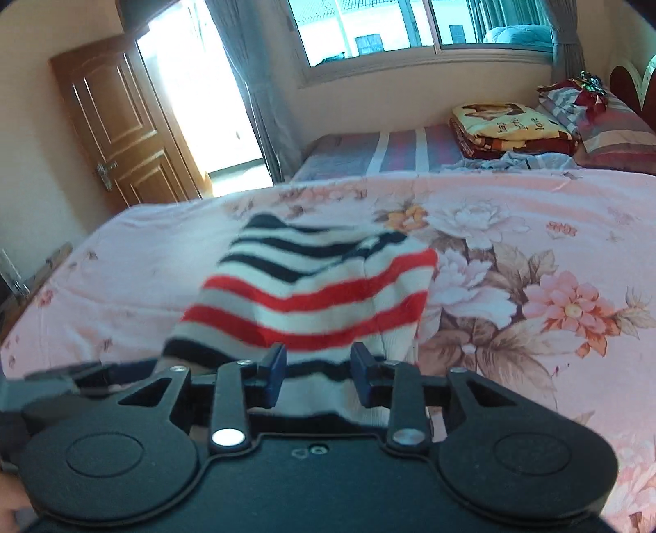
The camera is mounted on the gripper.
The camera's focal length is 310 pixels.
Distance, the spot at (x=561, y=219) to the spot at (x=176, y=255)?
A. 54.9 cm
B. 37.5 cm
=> A
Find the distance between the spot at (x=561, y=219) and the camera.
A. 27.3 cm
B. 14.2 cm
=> A
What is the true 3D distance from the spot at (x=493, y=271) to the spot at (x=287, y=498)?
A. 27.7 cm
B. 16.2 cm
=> A
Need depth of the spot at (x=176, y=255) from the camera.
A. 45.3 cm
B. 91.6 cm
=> A
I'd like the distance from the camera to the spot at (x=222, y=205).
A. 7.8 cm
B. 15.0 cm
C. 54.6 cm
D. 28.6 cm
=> C
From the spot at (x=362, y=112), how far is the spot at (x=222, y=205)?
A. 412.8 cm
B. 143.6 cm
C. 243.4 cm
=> B
